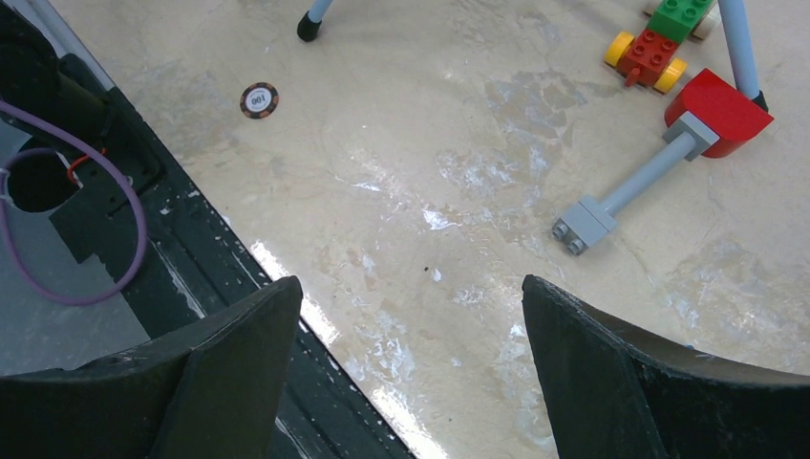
Question: To push the red block at pixel (x=710, y=98) away from the small round token at pixel (x=260, y=96), should I put my hand on the left or right side of the red block at pixel (x=710, y=98), as seen from the camera?
Answer: Left.

Question: For a person facing the camera, which one is on their left, the red block at pixel (x=710, y=98) or the small round token at pixel (x=260, y=96)?
Answer: The red block.

